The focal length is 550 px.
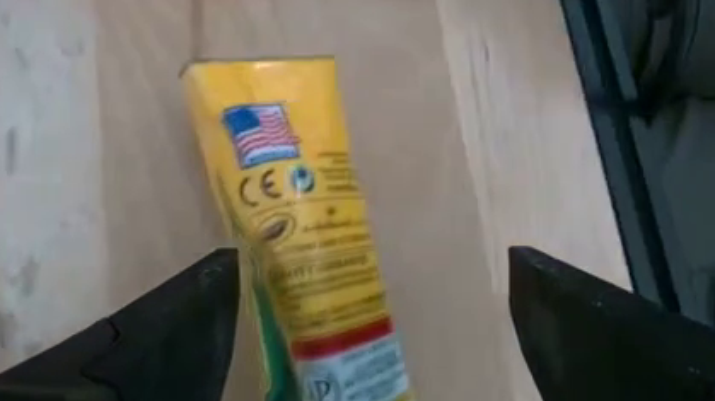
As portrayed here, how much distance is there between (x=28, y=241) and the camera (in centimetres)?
11.7

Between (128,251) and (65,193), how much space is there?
2.0 centimetres

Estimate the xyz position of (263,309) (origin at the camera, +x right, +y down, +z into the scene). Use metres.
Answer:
(-0.019, 0.022, 0.111)

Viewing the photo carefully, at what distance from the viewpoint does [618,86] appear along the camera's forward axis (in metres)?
0.175

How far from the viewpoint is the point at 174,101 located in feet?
0.437

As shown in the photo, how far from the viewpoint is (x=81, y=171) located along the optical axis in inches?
4.85

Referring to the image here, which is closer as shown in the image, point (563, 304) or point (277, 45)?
point (563, 304)

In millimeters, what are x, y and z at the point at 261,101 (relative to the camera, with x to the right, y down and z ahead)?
(-20, -21, 113)

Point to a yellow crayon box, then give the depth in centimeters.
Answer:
[294,267], 10.8 centimeters

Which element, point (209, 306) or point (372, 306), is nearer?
point (209, 306)

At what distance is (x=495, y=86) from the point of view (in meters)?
0.165

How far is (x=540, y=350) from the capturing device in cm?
9.7

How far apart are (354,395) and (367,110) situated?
0.244ft

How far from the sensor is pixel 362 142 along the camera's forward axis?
147mm

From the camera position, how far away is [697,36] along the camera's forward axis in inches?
18.94

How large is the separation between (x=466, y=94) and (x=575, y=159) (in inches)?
1.53

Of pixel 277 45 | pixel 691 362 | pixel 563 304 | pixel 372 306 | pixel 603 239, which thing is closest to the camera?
pixel 691 362

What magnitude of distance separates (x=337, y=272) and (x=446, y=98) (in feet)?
0.231
